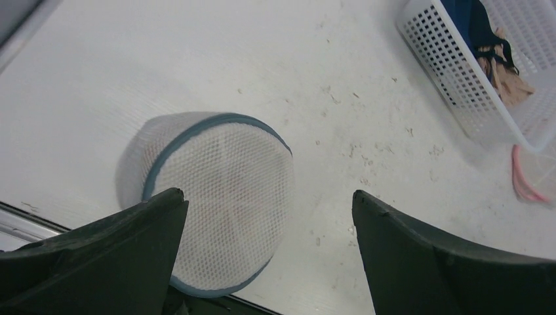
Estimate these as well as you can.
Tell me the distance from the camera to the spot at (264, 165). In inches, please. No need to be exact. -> Approx. 11 inches
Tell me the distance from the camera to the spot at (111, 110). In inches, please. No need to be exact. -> Approx. 13 inches
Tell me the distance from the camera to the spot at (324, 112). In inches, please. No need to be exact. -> Approx. 17 inches
